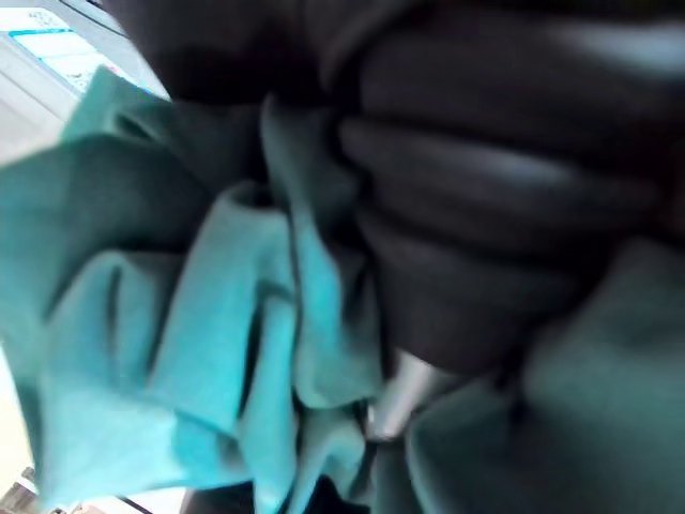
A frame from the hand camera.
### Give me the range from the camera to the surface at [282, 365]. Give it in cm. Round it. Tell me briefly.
That's 7 centimeters.

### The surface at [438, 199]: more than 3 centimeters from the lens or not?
Yes

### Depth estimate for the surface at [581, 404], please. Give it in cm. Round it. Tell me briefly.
6 centimeters or so.

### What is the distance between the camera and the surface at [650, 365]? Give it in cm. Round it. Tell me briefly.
Depth: 7 centimeters.

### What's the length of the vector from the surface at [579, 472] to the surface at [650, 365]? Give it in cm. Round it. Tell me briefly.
3 centimeters

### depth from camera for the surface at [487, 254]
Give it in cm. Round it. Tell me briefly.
6 centimeters or so.

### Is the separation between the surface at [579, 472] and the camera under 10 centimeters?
Yes

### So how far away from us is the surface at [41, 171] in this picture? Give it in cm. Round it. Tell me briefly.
Maybe 6 centimeters.

